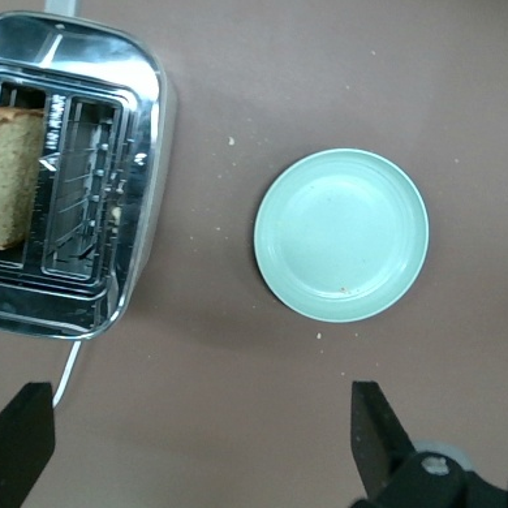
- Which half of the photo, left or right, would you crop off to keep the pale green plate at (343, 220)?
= left
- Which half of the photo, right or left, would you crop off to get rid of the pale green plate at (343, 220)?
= right
